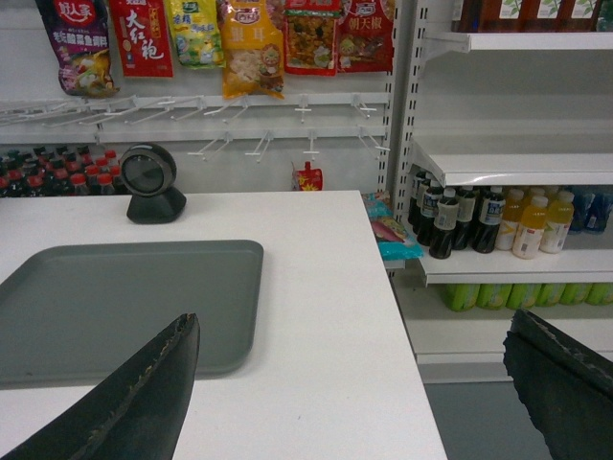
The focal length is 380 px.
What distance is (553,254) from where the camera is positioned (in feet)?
3.67

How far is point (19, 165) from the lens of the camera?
1.03m

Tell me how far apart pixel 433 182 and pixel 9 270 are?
984 millimetres

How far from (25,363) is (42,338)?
0.04m

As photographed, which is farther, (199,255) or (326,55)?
(326,55)

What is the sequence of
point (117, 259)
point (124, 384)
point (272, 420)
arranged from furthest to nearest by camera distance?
1. point (117, 259)
2. point (272, 420)
3. point (124, 384)

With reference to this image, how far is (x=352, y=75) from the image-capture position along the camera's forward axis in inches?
43.22

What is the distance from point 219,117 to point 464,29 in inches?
27.52

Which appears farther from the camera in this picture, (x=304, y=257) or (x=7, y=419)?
(x=304, y=257)

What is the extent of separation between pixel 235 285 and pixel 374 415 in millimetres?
252

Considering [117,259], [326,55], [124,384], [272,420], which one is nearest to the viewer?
[124,384]

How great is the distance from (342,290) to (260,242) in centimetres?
17.8

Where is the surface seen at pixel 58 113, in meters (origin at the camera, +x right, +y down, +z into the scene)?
(-0.742, -0.358, 1.102)

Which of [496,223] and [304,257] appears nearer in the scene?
[304,257]

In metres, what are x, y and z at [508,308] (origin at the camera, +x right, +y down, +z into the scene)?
(0.656, 0.242, 1.287)

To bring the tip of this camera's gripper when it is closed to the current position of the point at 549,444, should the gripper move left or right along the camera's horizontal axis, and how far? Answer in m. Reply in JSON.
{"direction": "right", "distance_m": 0.044}

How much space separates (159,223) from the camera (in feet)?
2.23

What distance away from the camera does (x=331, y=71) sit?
1061 mm

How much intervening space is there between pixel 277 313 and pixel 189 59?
84.2 cm

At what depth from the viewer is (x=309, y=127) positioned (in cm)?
116.4

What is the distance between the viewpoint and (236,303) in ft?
1.60

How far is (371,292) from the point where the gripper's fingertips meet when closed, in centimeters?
42.2

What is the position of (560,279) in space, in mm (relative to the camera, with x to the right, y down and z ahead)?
(691, 120, 1064)

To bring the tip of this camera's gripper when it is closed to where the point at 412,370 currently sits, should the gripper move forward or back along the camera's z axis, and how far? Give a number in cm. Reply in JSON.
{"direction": "forward", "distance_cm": 30.3}

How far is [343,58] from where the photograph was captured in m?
1.05

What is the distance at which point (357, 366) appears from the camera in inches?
16.04

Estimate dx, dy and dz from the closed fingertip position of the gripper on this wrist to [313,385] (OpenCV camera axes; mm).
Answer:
(-9, 128, 285)
